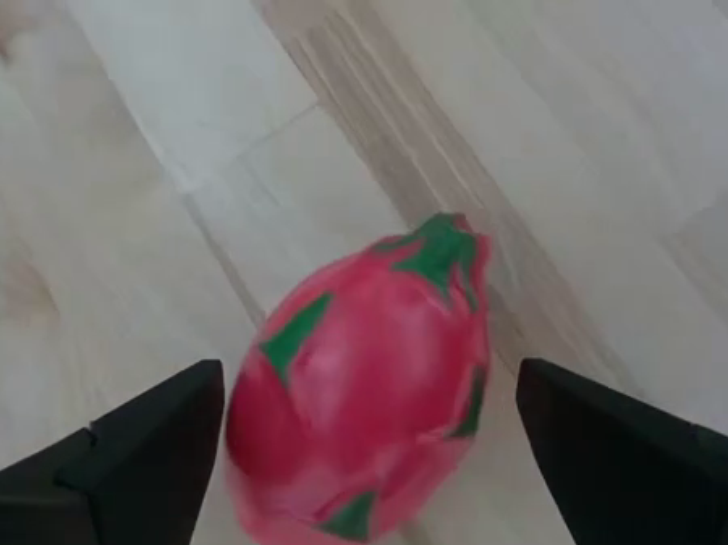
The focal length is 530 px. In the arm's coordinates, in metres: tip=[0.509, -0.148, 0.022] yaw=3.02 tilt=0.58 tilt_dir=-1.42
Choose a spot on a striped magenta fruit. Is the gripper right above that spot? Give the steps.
Striped magenta fruit: pixel (353, 413)
Going straight down, the gripper lands at: (376, 387)
Offset right in the image ≈ -0.002 m
Offset up in the image ≈ -0.005 m
Image right, in the arm's axes = (cos(yaw), sin(yaw)) = (cos(3.02), sin(3.02)) = (-0.993, 0.121)
Image up, in the arm's axes = (-sin(yaw), cos(yaw)) = (-0.121, -0.993)
Move = offset right × image right + offset up × image up = -0.002 × (-0.993, 0.121) + (-0.005) × (-0.121, -0.993) = (0.003, 0.005) m
Target = tip + move = (0.509, -0.148) + (0.003, 0.005) = (0.512, -0.143) m
Distance to move = √(0.003² + 0.005²) = 0.006 m
Lined up (within 0.02 m)? 0.006 < 0.02, so yes
